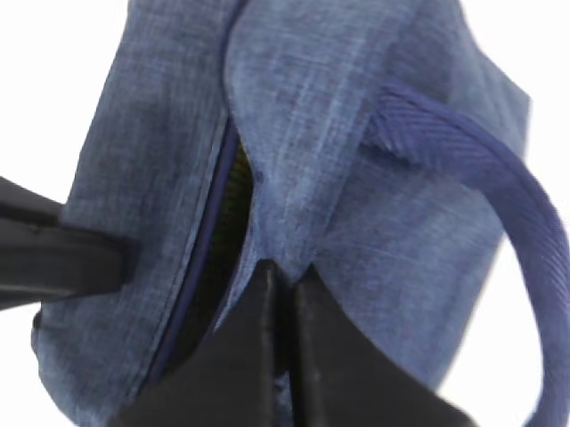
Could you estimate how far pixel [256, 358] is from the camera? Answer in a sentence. Pixel [256, 358] is at a depth of 73mm.
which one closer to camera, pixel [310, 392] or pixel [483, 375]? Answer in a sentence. Between pixel [310, 392] and pixel [483, 375], the lens is nearest to pixel [310, 392].
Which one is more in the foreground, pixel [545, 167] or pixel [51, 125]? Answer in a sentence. Measured from the camera, the closer of pixel [545, 167] and pixel [51, 125] is pixel [545, 167].
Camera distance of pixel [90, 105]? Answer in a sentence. The distance between the lens and pixel [90, 105] is 435mm.
